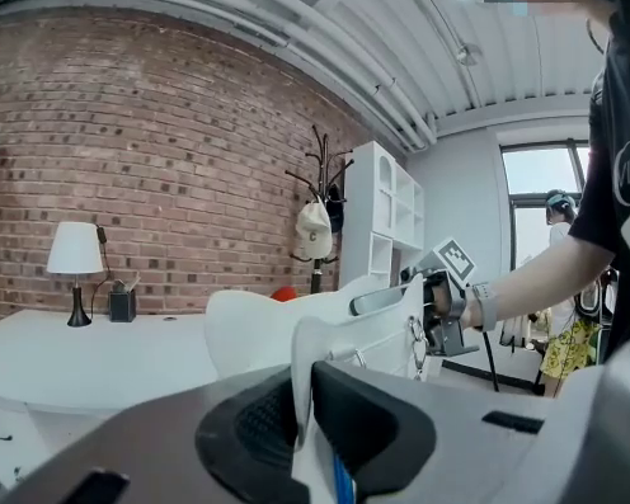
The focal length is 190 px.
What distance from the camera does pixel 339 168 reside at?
1.48 meters

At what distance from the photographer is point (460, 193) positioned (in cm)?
182.4

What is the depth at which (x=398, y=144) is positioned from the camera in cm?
215.8

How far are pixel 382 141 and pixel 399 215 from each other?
1.02 m

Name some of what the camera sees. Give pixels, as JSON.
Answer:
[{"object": "white fabric", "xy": [306, 370]}]

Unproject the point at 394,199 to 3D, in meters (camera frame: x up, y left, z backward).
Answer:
(0.400, -0.599, -1.393)

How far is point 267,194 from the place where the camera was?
1.08m

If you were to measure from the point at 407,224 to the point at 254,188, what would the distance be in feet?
4.25

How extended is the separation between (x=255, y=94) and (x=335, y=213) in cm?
92.1

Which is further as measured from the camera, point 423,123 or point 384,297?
point 423,123

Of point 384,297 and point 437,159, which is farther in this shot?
point 437,159

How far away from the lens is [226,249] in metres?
0.93

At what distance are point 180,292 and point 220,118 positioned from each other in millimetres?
942

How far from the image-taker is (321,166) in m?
1.00

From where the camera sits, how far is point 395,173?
5.027 feet

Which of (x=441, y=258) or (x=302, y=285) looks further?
(x=302, y=285)

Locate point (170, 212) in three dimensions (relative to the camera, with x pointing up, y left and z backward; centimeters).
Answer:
(19.4, 65.8, -75.2)

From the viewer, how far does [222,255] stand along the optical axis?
917 millimetres
